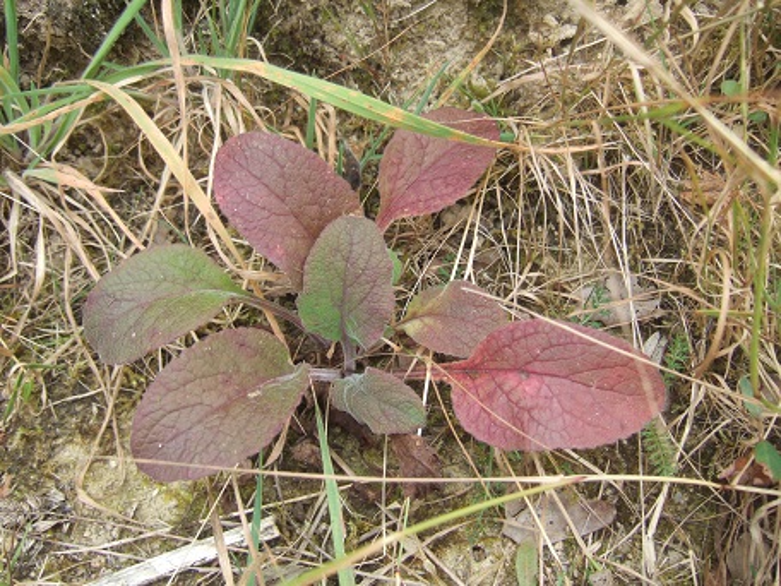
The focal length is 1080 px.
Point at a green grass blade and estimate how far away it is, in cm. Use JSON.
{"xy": [339, 96], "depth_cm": 33.3}
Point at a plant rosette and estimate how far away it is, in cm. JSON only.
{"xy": [351, 314], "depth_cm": 33.7}
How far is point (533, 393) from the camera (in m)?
0.333
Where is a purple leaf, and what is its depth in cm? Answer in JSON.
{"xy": [554, 388], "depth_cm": 33.0}
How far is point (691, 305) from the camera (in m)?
0.364
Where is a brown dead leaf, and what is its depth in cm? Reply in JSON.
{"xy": [557, 518], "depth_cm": 34.8}
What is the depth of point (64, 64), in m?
0.385
